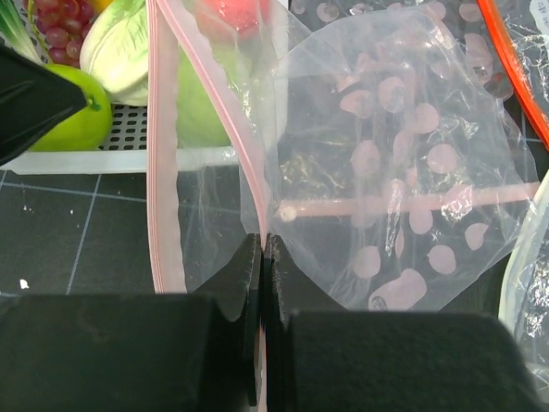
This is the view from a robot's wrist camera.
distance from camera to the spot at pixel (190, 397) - 1.2 in
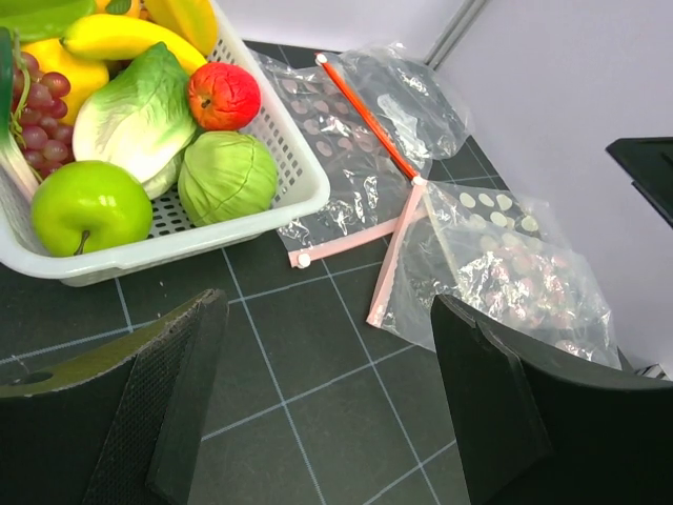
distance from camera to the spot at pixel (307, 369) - 15.8 in
